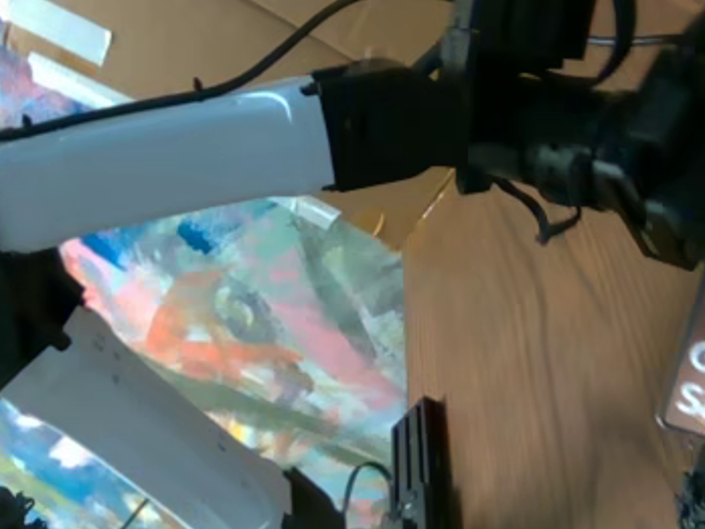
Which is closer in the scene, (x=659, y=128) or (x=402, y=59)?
(x=659, y=128)

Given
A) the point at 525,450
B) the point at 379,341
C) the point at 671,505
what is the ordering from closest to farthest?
the point at 671,505 → the point at 525,450 → the point at 379,341

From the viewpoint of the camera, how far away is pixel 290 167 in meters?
0.32

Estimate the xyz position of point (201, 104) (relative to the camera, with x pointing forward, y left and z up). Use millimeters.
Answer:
(316, 73, 77)

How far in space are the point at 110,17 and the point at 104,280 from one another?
1.428ft

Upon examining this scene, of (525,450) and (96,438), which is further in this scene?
(525,450)

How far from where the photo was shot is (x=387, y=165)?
32.8 centimetres

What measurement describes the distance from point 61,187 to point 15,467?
4.132 ft

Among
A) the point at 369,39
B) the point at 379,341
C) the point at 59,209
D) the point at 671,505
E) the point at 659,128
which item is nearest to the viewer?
the point at 659,128

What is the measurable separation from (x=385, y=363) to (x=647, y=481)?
0.76 metres

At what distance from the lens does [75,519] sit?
1.43m

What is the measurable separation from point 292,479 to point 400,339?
2.149 ft

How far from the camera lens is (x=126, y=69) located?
841 millimetres

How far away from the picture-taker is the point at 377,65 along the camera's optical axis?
0.33m

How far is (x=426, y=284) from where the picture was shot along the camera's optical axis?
823 mm

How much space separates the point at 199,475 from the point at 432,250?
0.52 meters

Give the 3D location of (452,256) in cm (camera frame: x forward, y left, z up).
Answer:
(78.4, -11.8, 0.9)

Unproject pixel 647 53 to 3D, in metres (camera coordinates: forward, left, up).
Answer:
(0.600, -0.265, 0.189)

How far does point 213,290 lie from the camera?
3.504ft

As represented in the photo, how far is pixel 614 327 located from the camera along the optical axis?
18.64 inches

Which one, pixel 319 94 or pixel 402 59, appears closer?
pixel 319 94

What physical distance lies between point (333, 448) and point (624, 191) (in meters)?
1.08

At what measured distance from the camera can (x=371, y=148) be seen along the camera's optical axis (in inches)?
12.78
